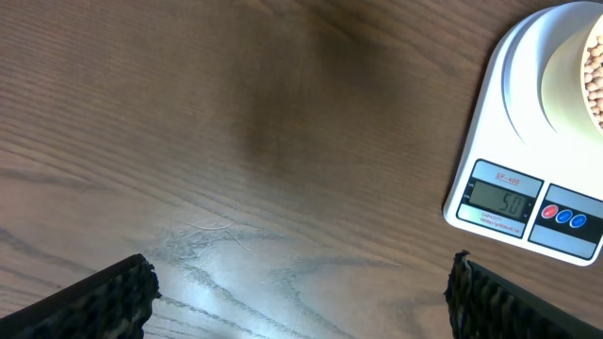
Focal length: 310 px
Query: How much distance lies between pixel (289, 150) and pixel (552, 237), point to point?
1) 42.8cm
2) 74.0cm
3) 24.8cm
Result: 3
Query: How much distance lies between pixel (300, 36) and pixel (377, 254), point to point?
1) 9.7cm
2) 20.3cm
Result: 2
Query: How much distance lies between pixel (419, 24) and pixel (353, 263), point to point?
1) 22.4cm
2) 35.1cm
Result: 1
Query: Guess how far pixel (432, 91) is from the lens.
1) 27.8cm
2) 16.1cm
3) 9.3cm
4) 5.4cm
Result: 1
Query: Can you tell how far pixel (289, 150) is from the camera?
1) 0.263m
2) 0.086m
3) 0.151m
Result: 1
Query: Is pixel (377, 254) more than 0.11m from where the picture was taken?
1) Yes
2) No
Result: 1
